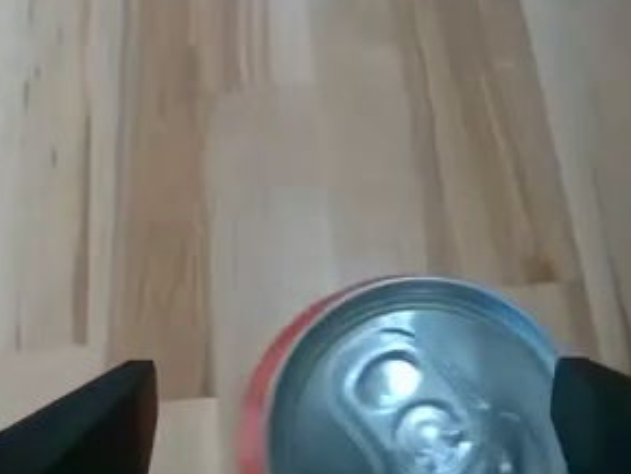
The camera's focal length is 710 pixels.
**For this image, determine the depth of point 544,29.**
29.3 centimetres

**How far back from the lens is point 479,378?**
11.7 centimetres

**Figure out whether point 143,171 or point 516,394 is nearer the camera.**
point 516,394

**Please tell me the depth of point 132,66 as seen from the camera.**
28.3 centimetres

**If I'm looking through this camera, how far away is point 365,22?**
29.2 centimetres

